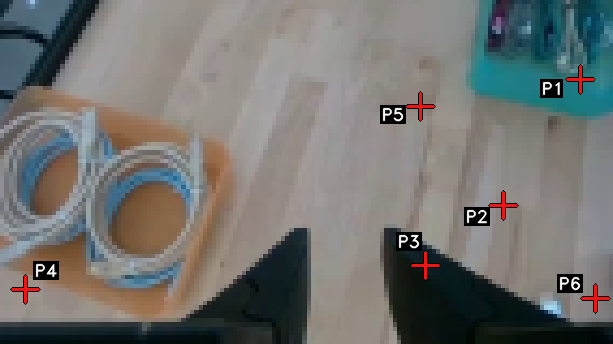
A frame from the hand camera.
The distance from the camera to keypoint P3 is 3.2in.
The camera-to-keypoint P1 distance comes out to 19.4in.
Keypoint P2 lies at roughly 17.5in from the camera.
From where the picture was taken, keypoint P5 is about 19.2in away.
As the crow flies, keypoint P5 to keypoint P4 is 20.0in.
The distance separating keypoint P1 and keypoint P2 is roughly 8.2in.
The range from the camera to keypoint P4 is 16.6in.
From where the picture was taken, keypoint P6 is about 16.2in away.
